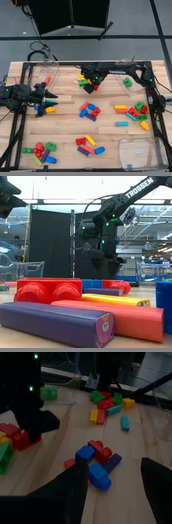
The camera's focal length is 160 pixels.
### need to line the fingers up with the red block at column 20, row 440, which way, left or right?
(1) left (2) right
1

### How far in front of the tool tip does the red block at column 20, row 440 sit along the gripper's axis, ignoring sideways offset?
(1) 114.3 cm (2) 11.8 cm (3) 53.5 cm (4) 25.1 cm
4

